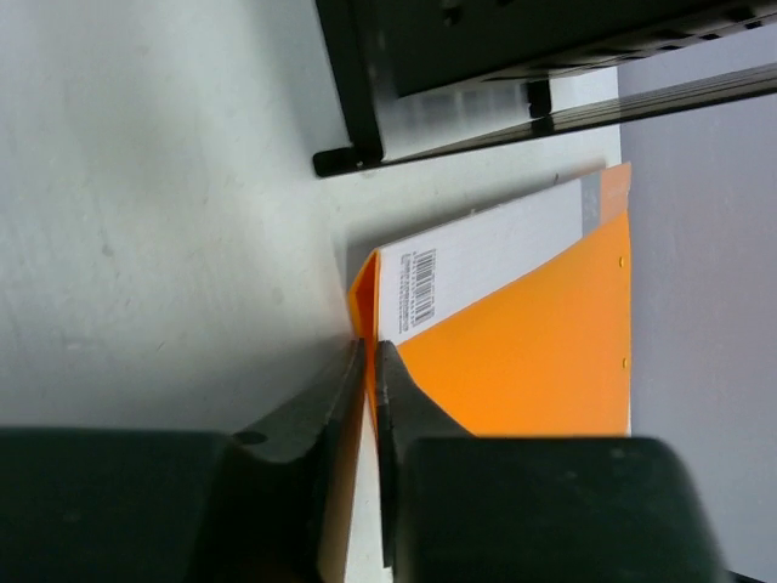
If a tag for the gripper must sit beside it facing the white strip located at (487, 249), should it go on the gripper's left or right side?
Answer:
Right.
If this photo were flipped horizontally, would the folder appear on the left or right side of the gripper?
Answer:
Left.
